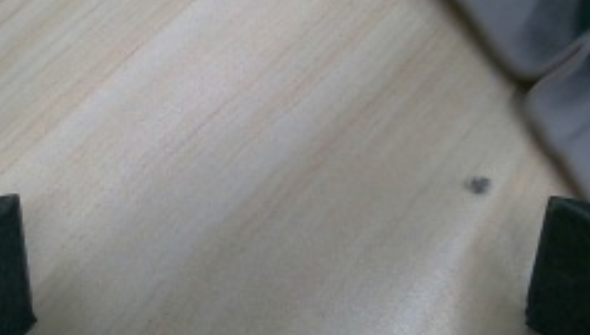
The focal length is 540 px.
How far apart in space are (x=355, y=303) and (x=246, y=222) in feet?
0.09

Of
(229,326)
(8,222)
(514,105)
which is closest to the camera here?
(8,222)

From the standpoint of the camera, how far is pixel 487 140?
121 millimetres

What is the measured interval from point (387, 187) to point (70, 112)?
0.07 metres

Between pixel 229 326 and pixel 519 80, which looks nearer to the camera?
pixel 229 326

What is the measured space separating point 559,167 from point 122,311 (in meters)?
0.09

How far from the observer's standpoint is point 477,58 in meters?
0.13

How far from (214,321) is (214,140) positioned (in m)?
0.04

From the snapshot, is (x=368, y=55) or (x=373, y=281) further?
(x=368, y=55)

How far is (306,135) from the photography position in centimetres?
11.7

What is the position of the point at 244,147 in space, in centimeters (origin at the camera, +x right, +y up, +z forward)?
(-1.1, 0.4, 11.4)

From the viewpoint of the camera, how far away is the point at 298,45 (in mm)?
128

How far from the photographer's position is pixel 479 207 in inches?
4.46

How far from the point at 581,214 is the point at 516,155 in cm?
4.0

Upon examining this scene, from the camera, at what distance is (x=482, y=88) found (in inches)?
5.02

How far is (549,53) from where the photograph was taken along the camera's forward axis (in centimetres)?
12.7

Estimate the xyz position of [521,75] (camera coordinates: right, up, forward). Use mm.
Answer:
(51, 21, 129)

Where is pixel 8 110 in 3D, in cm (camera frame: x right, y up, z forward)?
(-6.3, 1.3, 11.2)

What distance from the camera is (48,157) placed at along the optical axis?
0.355ft

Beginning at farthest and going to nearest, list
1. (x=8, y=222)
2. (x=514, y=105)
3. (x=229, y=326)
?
(x=514, y=105)
(x=229, y=326)
(x=8, y=222)

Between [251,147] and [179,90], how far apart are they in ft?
0.07

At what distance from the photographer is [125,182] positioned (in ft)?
0.35

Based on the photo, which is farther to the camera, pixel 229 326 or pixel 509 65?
pixel 509 65
